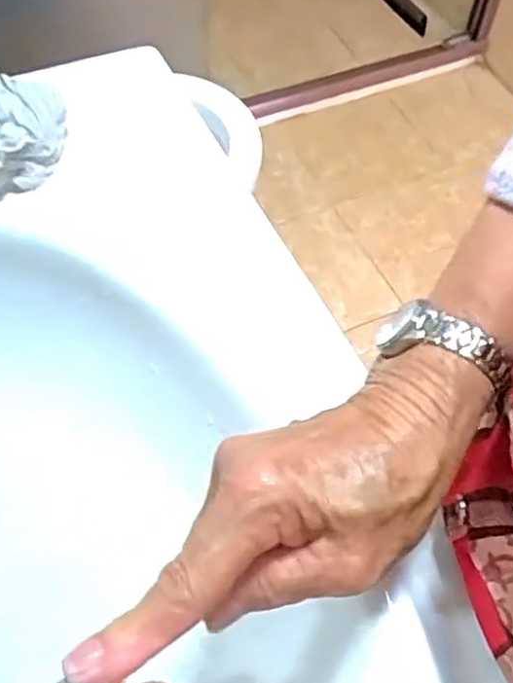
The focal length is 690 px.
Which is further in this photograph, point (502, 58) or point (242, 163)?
point (502, 58)

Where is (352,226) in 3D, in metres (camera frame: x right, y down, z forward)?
(0.207, -0.248, 1.484)

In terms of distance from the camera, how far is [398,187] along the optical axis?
152.8cm

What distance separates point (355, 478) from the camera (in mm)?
236

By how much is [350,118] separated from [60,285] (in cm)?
138.5

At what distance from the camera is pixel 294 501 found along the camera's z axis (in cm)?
22.8

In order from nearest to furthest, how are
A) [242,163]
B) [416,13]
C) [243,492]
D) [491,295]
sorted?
[243,492] < [491,295] < [242,163] < [416,13]

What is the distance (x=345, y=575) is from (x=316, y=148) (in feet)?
4.745

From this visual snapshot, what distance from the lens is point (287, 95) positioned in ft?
5.295

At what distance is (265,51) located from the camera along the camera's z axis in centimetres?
197.0

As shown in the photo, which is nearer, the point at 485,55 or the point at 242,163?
the point at 242,163

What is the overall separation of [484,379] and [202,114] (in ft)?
2.880

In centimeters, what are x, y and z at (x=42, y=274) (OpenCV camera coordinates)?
(-12.8, -4.0, 41.6)

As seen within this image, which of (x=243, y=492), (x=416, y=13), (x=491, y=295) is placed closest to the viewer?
(x=243, y=492)

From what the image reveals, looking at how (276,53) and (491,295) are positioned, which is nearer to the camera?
(491,295)

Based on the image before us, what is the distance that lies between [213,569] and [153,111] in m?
0.889

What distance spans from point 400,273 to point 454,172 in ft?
0.943

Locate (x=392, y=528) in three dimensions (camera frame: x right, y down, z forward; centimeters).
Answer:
(4.7, 6.4, 23.8)

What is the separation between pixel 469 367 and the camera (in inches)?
10.00

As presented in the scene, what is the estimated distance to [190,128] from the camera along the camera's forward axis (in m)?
1.031

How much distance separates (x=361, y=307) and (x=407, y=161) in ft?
1.504

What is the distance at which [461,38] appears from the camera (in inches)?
67.00

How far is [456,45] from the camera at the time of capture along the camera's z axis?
170.5cm
